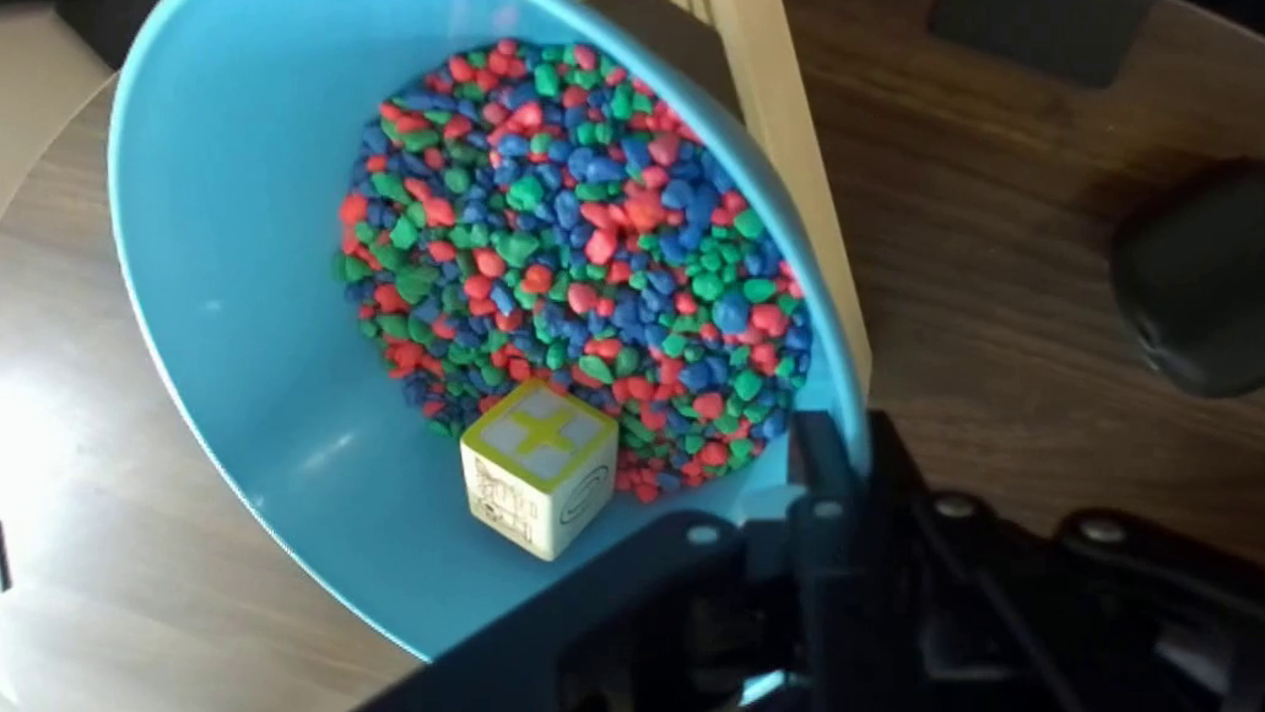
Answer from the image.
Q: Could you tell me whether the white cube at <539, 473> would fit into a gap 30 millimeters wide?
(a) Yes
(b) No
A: b
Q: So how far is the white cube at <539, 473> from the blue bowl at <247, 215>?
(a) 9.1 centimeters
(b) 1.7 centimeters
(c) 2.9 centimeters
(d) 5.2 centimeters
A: a
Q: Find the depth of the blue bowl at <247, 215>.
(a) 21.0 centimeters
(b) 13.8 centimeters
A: a
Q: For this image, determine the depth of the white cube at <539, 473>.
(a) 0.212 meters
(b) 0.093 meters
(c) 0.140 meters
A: a
